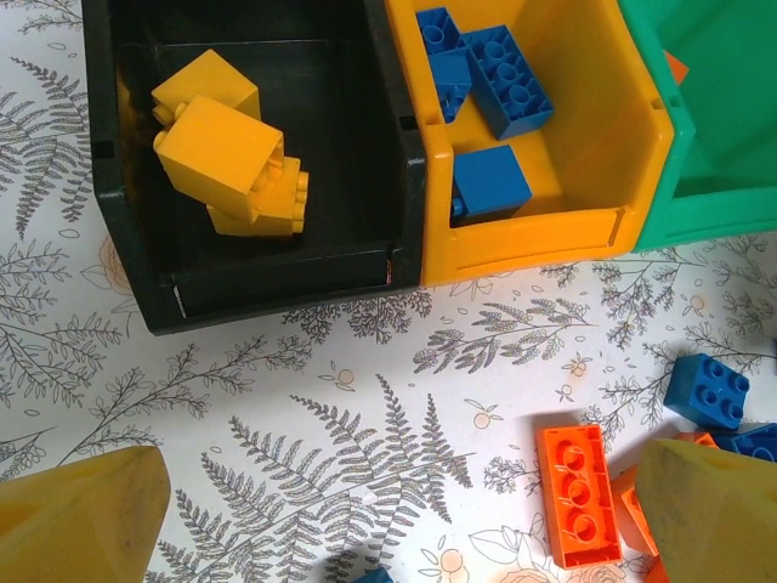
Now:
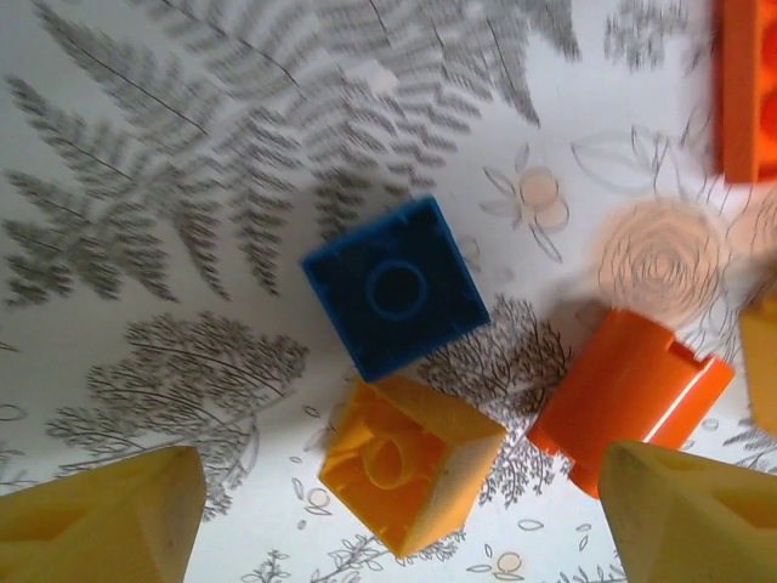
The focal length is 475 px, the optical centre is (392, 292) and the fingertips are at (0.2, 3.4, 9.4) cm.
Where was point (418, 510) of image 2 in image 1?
out of view
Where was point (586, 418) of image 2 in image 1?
out of view
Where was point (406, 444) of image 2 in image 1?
out of view
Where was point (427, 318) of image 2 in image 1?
out of view
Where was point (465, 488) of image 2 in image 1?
out of view
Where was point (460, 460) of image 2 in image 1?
out of view
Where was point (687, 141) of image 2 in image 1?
[533, 533]
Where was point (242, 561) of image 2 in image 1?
out of view
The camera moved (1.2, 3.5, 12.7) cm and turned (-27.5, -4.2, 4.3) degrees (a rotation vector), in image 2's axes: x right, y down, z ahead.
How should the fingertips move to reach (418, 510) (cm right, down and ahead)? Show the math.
Same point in image 1: out of view, so can't triangulate
Depth ≈ 10.8 cm
Right of the camera = (x - centre x) * depth / focal length = (418 - 392) * 10.8 / 475 = 0.6 cm
Down from the camera = (y - centre y) * depth / focal length = (510 - 292) * 10.8 / 475 = 5.0 cm
Offset = (right, down, depth) - fingertips = (0.6, 5.0, 10.8) - (0.2, 3.4, 9.4) = (0.4, 1.6, 1.4) cm
If I closed now, would that point be between the fingertips? no
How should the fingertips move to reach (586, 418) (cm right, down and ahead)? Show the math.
Same point in image 1: out of view, so can't triangulate
Depth ≈ 11.8 cm
Right of the camera = (x - centre x) * depth / focal length = (586 - 392) * 11.8 / 475 = 4.8 cm
Down from the camera = (y - centre y) * depth / focal length = (418 - 292) * 11.8 / 475 = 3.1 cm
Offset = (right, down, depth) - fingertips = (4.8, 3.1, 11.8) - (0.2, 3.4, 9.4) = (4.6, -0.3, 2.4) cm
If I closed now, would that point be between the fingertips? no
